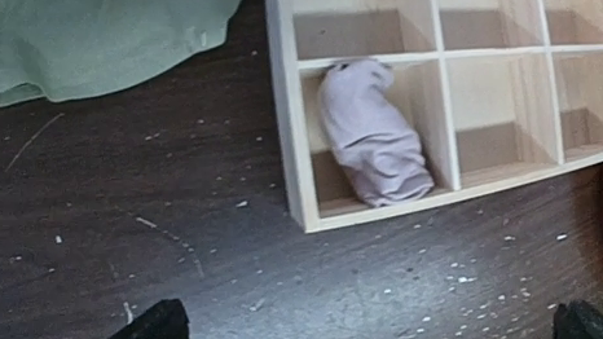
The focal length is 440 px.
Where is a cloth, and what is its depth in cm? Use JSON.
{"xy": [375, 146], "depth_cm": 24.1}
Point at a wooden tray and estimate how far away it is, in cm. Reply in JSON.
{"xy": [507, 56], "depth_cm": 28.4}
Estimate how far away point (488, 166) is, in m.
0.32
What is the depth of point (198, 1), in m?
0.24
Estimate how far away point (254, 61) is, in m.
0.26
